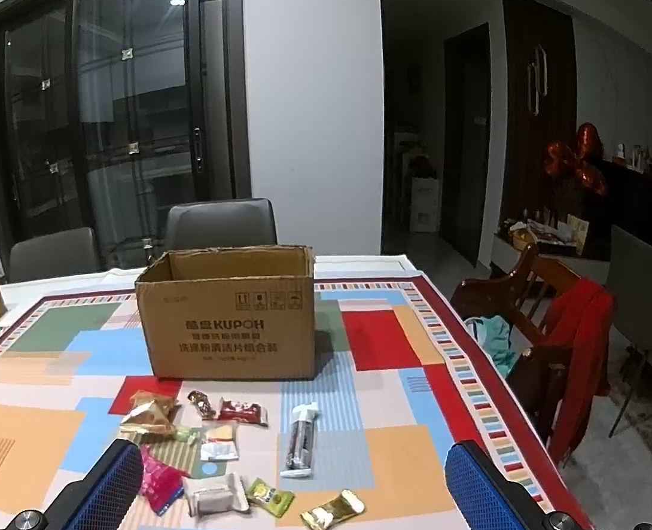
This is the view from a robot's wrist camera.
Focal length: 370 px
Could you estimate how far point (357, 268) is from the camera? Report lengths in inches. Approximately 34.4 in.
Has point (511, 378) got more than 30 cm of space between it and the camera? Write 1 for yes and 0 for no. 1
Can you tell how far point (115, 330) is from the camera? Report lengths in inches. The camera is 23.7 in from point (115, 330).
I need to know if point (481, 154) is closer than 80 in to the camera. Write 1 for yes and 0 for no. 0
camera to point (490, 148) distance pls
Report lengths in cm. I'd say 257.6 cm.
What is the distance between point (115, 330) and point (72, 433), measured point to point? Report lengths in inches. 10.8 in or so.
